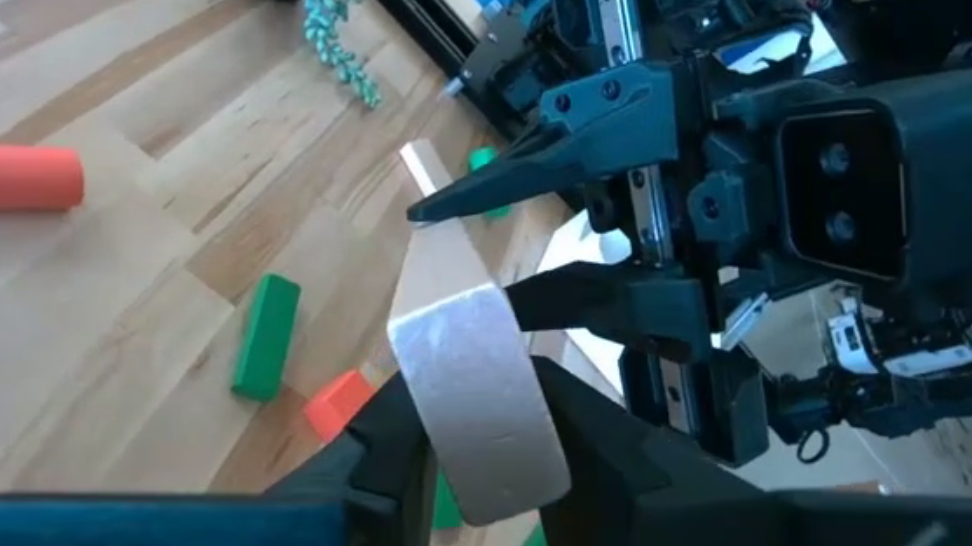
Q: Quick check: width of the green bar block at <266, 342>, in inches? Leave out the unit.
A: 1.1
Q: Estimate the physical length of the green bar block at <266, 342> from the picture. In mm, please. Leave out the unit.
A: 76
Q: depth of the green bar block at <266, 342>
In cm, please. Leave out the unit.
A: 32.8
